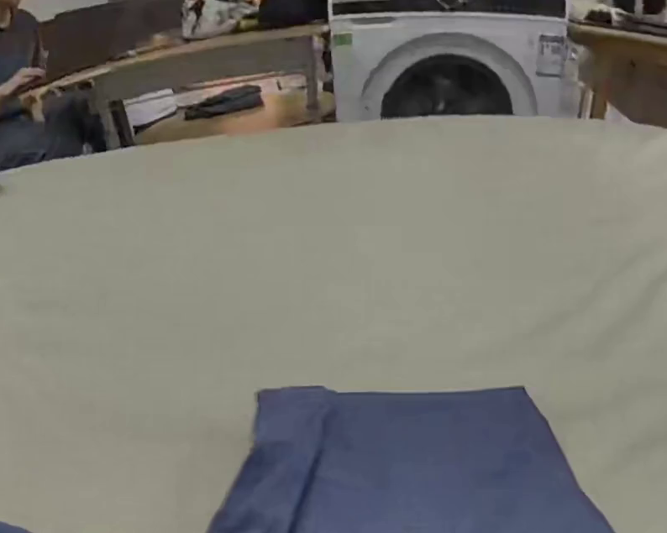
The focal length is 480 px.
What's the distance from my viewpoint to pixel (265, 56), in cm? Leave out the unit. 124.3
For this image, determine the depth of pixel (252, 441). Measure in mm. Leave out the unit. 249
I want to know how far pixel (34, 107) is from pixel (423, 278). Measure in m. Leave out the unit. 1.696
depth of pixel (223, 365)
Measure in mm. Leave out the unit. 311
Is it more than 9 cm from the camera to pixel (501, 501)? yes
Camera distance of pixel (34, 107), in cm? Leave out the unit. 147.1
